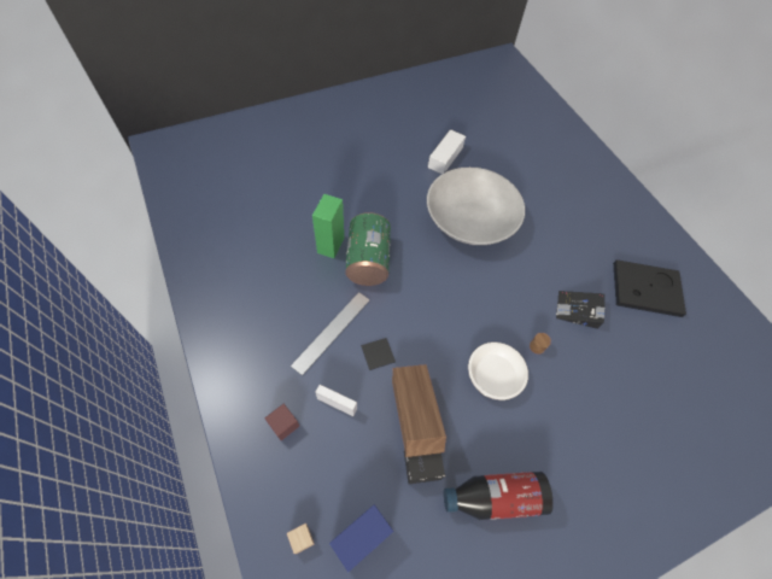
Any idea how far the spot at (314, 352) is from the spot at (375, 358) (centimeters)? 10
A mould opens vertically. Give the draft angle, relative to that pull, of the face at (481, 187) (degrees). 47
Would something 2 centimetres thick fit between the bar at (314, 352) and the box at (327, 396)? yes
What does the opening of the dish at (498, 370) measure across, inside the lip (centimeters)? 9
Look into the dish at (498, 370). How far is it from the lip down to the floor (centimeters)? 2
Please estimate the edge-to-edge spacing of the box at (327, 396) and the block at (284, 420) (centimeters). 4
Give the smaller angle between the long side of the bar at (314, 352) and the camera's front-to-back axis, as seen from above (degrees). 32
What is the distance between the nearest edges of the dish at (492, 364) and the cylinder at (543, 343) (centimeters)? 3
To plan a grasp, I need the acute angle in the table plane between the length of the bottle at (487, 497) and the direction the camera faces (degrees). 81
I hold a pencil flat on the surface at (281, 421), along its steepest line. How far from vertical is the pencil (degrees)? 89
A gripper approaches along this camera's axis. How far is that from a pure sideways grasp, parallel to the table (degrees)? 60
